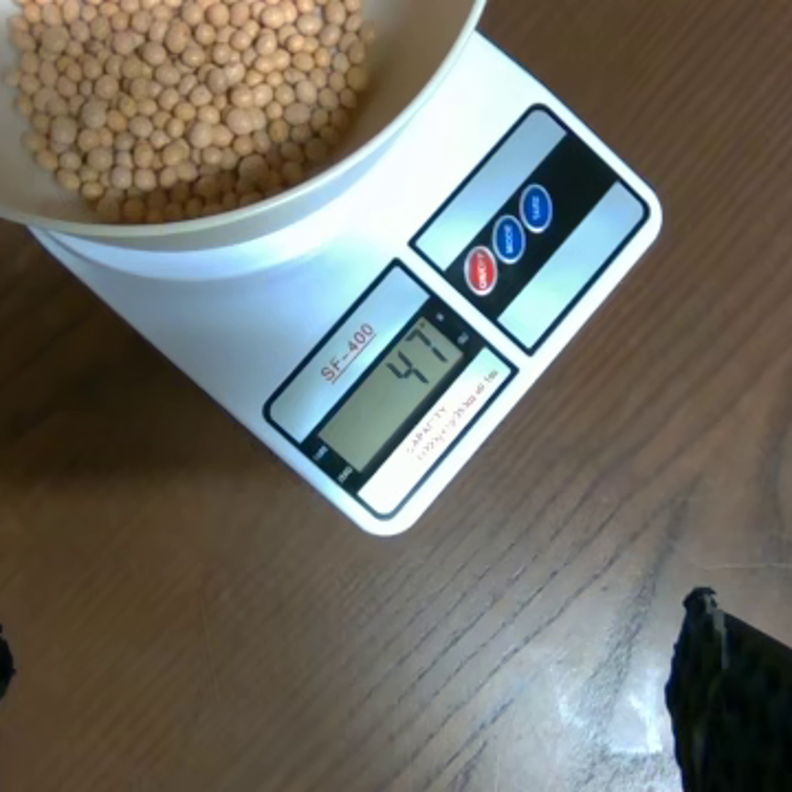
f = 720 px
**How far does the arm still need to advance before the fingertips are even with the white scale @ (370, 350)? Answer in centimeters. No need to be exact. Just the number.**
15

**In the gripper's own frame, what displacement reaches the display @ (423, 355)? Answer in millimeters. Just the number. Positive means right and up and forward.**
(+26, -20, +150)

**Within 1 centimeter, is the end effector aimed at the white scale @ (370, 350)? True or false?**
False

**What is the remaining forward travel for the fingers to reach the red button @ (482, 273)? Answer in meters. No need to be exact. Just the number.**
0.16

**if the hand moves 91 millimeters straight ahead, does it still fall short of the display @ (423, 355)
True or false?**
True

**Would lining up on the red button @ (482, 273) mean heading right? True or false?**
True

